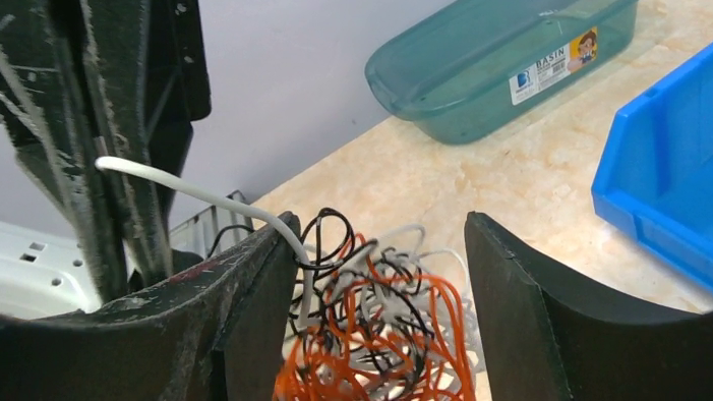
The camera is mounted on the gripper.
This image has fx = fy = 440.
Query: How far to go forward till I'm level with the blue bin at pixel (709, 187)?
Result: 0.141 m.
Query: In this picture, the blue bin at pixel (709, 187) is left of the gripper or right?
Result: Right.
